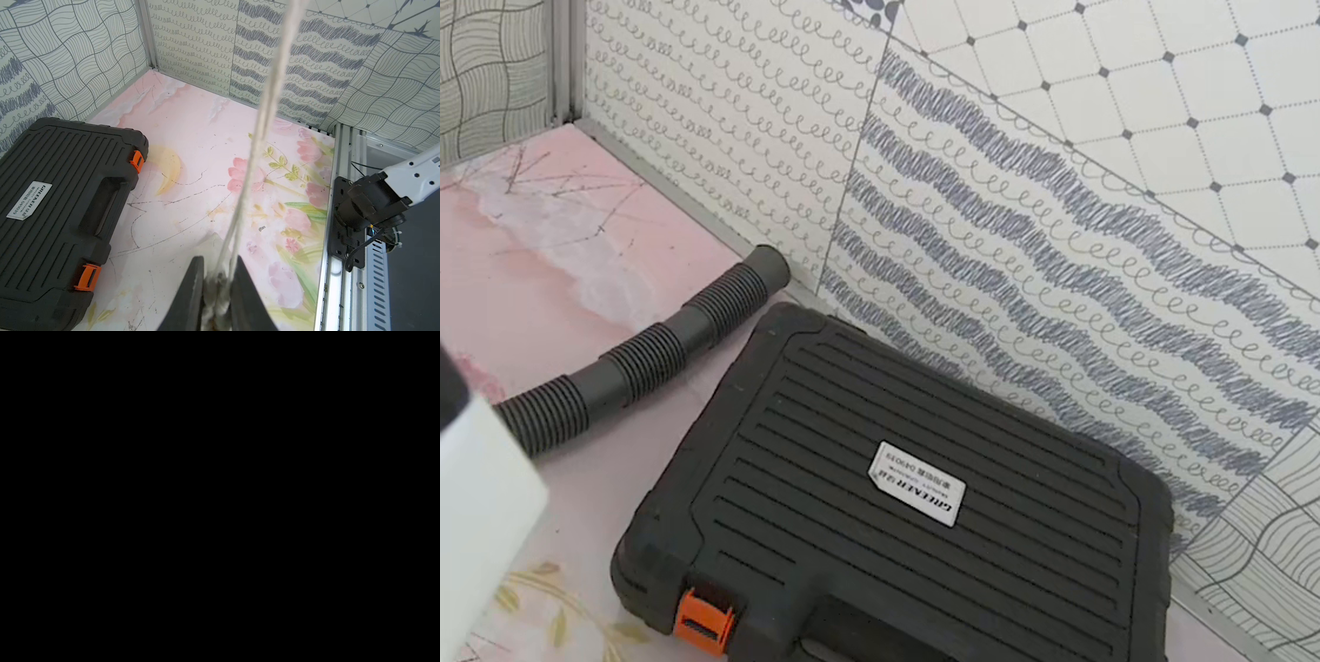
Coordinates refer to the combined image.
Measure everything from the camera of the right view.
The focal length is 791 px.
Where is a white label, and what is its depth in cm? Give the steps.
Location: (919, 481)
Endpoints: (873, 460), (959, 506)
Apparent span = √((959 - 873)² + (506 - 460)²) = 98 px
True span ≈ 7.1 cm
Depth = focal length × true span / apparent span = 791 × 7.1 / 98 = 57.3 cm
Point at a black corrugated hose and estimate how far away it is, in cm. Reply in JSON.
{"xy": [654, 350], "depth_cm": 66.4}
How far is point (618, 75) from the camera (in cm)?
89.3
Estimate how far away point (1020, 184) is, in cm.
63.4
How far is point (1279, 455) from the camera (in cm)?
59.6
